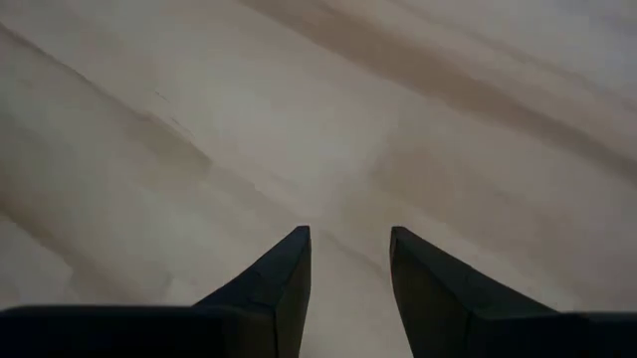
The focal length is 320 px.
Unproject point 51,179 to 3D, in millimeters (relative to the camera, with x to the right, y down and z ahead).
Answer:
(-224, -1, 268)

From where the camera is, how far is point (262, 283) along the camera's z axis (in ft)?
0.21

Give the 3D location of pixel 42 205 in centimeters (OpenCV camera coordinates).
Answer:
(-23.3, 2.1, 26.9)

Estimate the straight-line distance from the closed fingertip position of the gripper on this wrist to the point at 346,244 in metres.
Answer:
0.11

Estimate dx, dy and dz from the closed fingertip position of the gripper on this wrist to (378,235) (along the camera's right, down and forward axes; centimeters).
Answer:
(2.8, 1.8, 10.7)

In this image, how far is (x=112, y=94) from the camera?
0.844 feet

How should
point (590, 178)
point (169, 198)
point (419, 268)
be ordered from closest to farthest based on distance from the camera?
1. point (419, 268)
2. point (590, 178)
3. point (169, 198)

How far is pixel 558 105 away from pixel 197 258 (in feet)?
0.86

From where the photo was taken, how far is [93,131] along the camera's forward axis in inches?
10.25

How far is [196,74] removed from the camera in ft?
0.80

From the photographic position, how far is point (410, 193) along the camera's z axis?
21.2 cm

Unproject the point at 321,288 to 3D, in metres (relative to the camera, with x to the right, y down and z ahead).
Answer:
(0.001, 0.075, 0.223)

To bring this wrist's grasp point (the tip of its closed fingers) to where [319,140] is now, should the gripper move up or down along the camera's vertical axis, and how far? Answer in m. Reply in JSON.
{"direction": "up", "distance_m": 0.046}

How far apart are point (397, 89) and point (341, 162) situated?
61 mm

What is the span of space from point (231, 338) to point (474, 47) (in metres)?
0.23

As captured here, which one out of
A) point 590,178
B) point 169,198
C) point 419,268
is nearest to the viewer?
point 419,268

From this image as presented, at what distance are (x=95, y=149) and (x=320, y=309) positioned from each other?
21.8cm

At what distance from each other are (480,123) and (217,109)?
18.1 centimetres

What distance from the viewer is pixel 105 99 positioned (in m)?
0.26

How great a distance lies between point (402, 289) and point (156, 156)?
22.3 cm

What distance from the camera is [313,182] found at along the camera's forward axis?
0.23m

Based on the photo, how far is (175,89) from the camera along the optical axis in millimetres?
246

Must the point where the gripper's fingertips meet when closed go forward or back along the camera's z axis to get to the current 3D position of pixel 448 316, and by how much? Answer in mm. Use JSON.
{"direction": "back", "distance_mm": 43}

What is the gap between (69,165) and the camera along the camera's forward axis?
0.27 m

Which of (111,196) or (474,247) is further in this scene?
(111,196)

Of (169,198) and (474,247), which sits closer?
(474,247)
